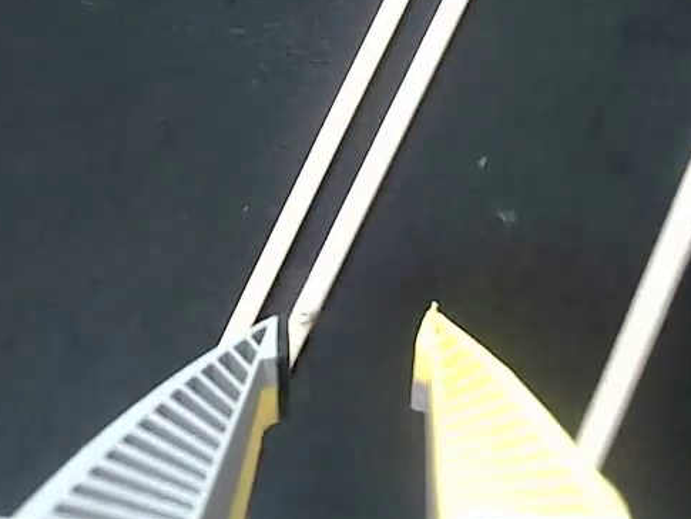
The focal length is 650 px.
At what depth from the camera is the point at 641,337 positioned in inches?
6.27

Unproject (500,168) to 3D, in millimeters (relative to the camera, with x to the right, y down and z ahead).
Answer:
(38, -22, 162)

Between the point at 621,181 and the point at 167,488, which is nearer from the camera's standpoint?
the point at 167,488

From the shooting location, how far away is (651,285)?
15.9 centimetres

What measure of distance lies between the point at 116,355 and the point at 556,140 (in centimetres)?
12.7

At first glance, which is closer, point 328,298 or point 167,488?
point 167,488

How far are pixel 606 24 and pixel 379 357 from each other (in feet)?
0.322

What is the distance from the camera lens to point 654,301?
0.159 meters

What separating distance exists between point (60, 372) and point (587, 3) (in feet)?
0.545

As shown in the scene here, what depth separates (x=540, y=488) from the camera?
0.292 ft

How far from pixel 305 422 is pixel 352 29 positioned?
10.2 cm

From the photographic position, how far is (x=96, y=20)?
16.9cm

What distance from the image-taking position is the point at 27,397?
0.177 m

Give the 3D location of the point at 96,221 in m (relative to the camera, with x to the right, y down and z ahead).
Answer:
(-0.067, -0.010, 0.171)

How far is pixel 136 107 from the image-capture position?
0.553 ft

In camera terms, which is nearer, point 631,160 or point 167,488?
point 167,488

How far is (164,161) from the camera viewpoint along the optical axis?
169mm

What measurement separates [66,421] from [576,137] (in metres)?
0.150

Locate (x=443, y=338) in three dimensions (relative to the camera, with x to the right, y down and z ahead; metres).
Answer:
(0.019, 0.016, 0.130)

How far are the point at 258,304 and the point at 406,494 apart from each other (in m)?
0.061

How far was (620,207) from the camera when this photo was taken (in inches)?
6.28
